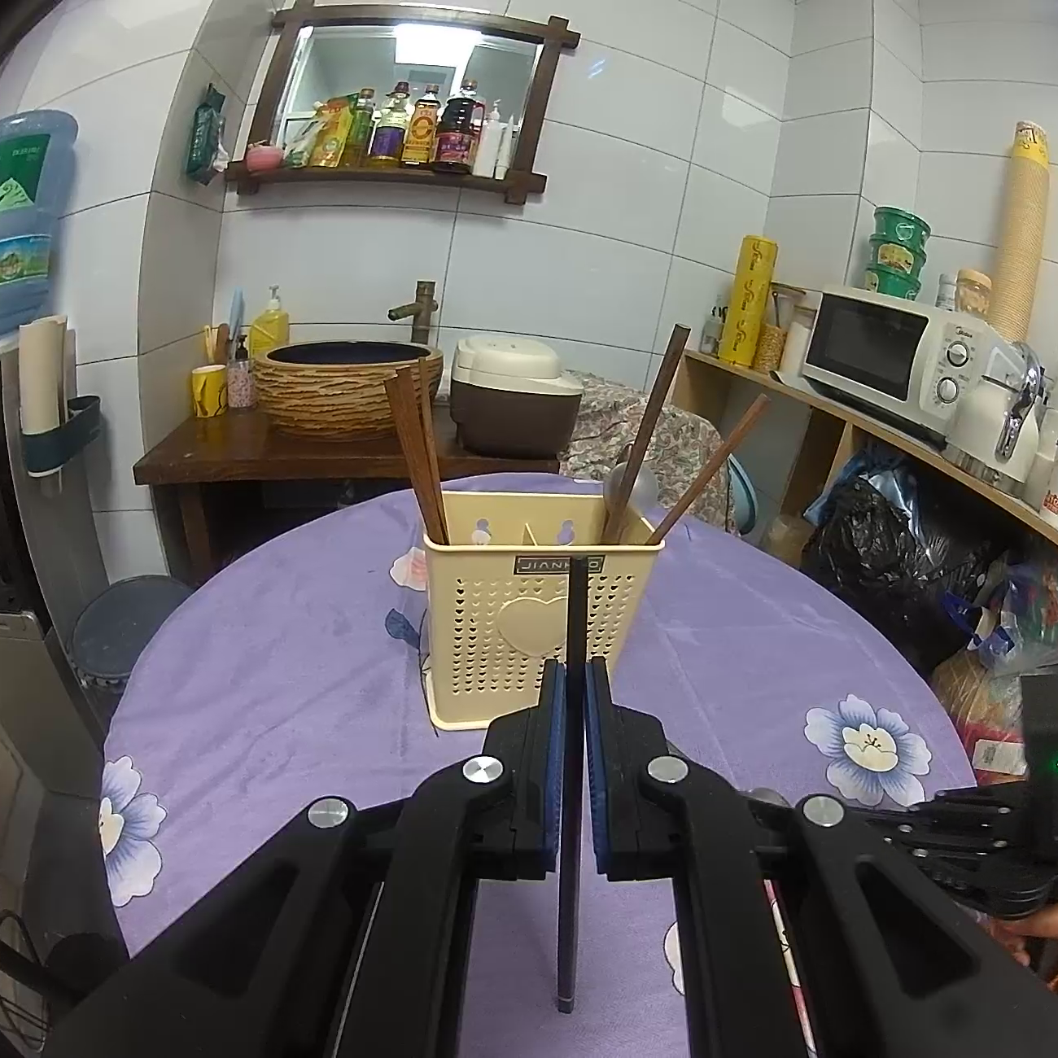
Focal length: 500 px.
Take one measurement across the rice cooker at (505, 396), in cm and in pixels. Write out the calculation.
True size ≈ 22.2 cm
Endpoints: (450, 392), (580, 402)
Size in pixels = √((580 − 450)² + (402 − 392)²) = 130 px
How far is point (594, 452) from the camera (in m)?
0.93
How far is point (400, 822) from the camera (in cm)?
6.6
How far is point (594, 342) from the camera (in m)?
1.27
